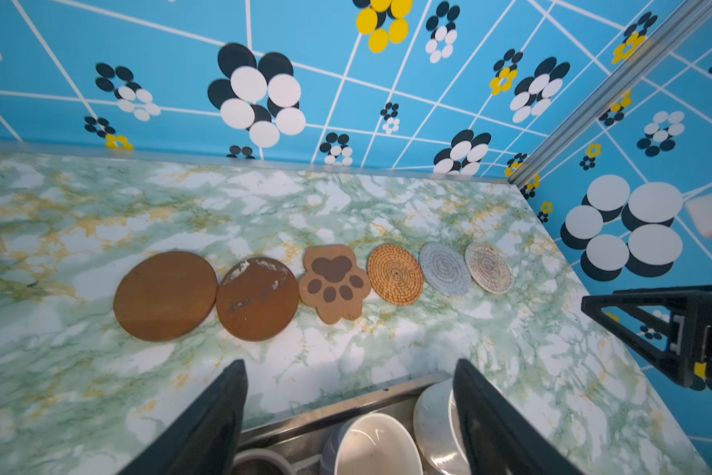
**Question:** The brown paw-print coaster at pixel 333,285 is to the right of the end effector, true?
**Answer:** no

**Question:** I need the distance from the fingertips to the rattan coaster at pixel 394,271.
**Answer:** about 15.1 inches

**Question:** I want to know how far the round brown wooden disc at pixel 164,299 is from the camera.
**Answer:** about 13.0 inches

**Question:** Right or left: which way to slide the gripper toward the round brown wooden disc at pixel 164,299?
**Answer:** left

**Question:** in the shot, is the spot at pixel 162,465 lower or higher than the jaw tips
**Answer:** lower

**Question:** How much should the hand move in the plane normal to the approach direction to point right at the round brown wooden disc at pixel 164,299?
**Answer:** left by 8.9 inches / down by 5.6 inches

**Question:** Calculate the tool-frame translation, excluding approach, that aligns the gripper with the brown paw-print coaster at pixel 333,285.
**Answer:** left by 0.7 inches / down by 7.2 inches

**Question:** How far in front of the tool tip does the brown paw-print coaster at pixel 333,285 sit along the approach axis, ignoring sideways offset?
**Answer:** about 10.6 inches

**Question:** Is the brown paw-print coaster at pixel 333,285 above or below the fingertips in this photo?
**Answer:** above

